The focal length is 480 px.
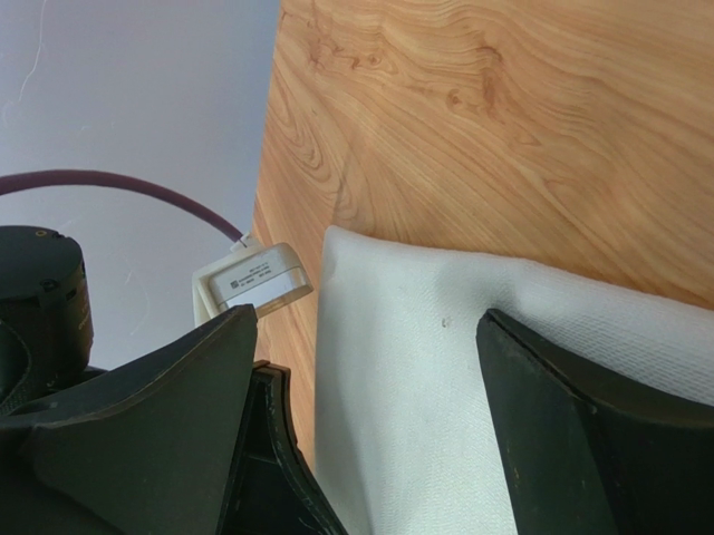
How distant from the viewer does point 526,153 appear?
0.140m

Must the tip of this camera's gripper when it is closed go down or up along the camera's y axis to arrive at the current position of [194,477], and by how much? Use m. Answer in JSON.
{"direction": "down", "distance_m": 0.027}

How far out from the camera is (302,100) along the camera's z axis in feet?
1.095

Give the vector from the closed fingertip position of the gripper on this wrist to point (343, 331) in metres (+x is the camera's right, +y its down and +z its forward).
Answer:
(-0.011, 0.016, 0.099)

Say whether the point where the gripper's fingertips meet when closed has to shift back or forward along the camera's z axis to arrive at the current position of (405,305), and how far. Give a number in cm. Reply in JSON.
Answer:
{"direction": "forward", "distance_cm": 4.8}

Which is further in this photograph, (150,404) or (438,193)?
(438,193)

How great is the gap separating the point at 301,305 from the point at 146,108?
259mm

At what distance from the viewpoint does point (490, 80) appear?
15.4cm

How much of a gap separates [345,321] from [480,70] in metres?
0.137

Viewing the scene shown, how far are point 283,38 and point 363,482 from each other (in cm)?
32.2

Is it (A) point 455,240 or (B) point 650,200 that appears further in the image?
(A) point 455,240

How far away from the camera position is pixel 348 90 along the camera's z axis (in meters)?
0.262

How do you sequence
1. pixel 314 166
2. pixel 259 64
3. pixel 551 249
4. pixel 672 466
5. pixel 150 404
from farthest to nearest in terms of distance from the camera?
pixel 259 64 → pixel 314 166 → pixel 551 249 → pixel 150 404 → pixel 672 466

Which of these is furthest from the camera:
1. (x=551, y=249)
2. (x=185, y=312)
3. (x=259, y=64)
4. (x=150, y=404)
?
(x=185, y=312)

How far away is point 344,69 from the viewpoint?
26.6 centimetres

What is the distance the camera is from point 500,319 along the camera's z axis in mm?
134

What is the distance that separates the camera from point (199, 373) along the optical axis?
102 mm

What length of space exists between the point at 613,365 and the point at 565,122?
0.211 feet

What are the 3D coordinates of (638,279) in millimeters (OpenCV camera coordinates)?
(65, 3, 108)

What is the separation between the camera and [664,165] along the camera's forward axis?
0.102 metres

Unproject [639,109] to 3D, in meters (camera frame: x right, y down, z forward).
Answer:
(0.065, -0.036, 0.107)

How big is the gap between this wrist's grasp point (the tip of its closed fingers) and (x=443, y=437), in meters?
0.062

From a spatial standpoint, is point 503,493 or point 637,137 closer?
point 637,137

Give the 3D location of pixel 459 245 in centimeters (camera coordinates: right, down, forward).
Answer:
(3.7, -0.8, 17.2)

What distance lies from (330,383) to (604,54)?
20.3 cm

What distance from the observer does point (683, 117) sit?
0.098 meters

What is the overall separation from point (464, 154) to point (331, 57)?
152 mm
